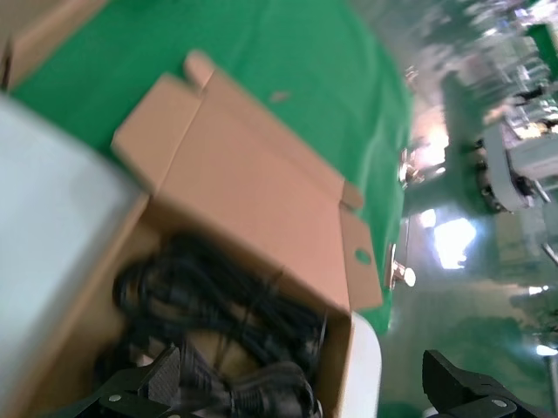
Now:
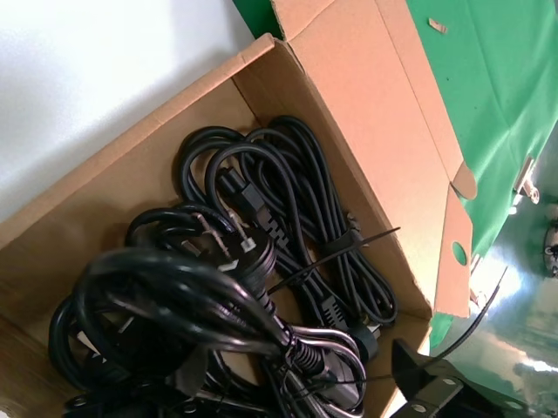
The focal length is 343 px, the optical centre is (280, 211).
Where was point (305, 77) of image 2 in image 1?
[180, 204]
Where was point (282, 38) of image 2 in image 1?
[155, 186]
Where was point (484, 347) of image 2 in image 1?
[470, 297]
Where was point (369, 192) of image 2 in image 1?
[261, 254]
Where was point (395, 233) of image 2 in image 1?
[294, 272]
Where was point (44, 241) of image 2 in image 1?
[38, 395]
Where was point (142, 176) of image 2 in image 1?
[94, 315]
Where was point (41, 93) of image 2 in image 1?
[1, 295]
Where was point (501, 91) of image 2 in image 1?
[355, 113]
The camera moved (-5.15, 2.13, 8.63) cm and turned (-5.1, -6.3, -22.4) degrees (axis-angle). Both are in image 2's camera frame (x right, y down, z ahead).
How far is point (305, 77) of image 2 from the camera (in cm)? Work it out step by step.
Same point in image 1: (180, 204)
Lens distortion: small
With the camera's turn undone = (180, 204) rotated by (5.1, 6.3, 22.4) degrees = (234, 145)
Disparity in x = 234 - 305 = -71 px
Pixels from centre = 234 - 280 = -46 px
Depth = (focal length * move right - pixels from centre * move ahead) / disparity = (343 * (-5.15) - (-46) * 8.63) / (-71) = (-1766.45 - (-396.98)) / (-71) = -1369.47 / (-71) = 19.3 cm
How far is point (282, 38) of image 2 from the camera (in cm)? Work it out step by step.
Same point in image 1: (155, 186)
Lens distortion: small
With the camera's turn undone = (155, 186) rotated by (5.1, 6.3, 22.4) degrees = (218, 119)
Disparity in y = 119 - 38 = 81 px
Pixels from centre = 119 - 211 = -92 px
Depth = (focal length * move down - pixels from centre * move ahead) / disparity = (343 * 2.13 - (-92) * 8.63) / 81 = (730.59 - (-793.96)) / 81 = 1524.55 / 81 = 18.8 cm
